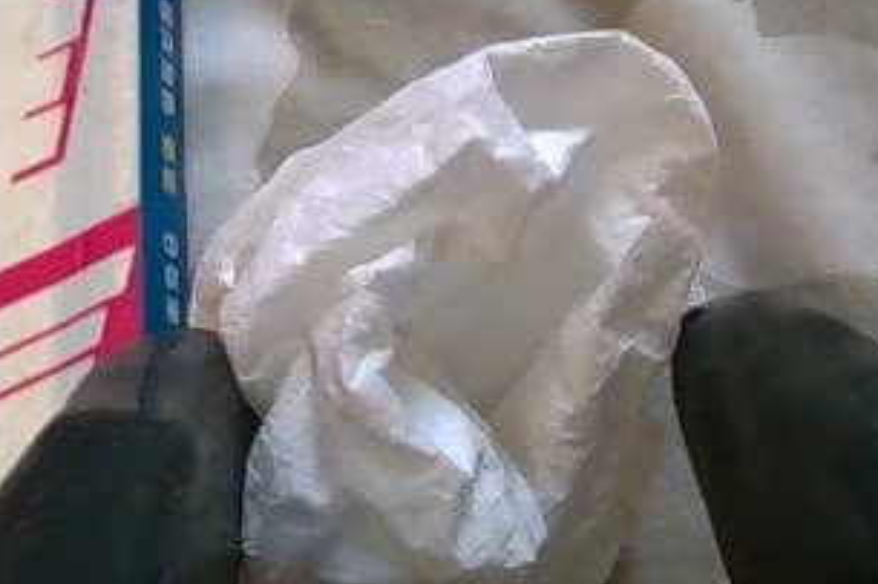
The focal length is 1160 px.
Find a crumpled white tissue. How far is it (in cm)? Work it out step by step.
Position in the image: (453, 340)
Edges: (228, 346), (652, 463)
Size in pixels = √((652 - 228)² + (463 - 346)²) = 440 px
Real size ≈ 4.2 cm
Distance from the camera = focal length · real size / size in pixels = 1160 · 4.2 / 440 = 11.1 cm
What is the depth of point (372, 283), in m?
0.101
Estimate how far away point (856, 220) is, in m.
0.127
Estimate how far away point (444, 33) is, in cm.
13.2
